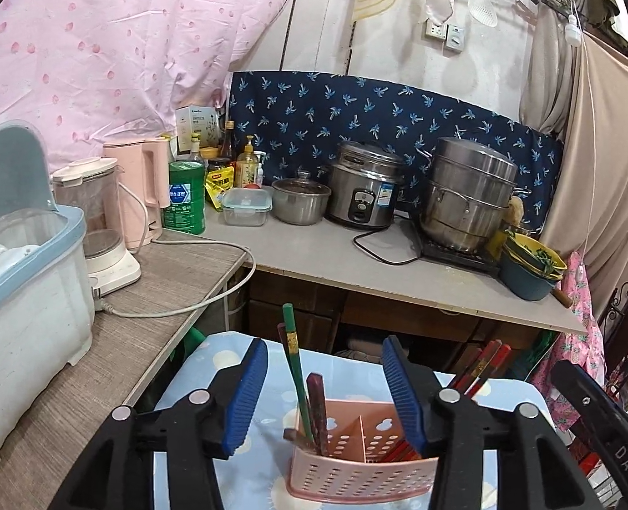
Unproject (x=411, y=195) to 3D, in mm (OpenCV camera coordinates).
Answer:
(398, -249, 1085)

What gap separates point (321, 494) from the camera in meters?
0.23

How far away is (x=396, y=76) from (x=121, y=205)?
1.10m

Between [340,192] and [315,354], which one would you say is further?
[340,192]

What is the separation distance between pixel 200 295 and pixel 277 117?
0.87 m

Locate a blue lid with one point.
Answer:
[0,175]

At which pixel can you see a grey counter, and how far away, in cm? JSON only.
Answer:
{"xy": [368, 270], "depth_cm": 68.1}

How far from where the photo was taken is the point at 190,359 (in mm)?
405

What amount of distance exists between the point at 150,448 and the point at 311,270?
0.58 m

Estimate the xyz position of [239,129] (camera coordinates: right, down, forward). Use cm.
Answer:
(-32.1, -53.9, 108.4)

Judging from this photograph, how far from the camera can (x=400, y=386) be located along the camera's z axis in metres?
0.09

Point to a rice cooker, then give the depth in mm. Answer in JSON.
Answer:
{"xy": [364, 192], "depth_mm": 828}

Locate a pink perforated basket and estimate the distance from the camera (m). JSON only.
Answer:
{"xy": [359, 472], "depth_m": 0.183}

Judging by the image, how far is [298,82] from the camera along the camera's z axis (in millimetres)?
955

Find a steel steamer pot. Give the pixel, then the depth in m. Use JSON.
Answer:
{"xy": [468, 197], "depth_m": 0.684}

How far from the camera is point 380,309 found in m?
0.73

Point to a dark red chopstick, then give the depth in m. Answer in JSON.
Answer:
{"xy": [318, 411], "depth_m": 0.144}

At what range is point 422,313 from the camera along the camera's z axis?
0.72 metres

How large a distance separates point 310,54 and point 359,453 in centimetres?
130.1

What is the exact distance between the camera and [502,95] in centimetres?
88.9

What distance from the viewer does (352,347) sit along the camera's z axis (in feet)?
3.58

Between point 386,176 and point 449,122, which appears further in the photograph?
point 449,122
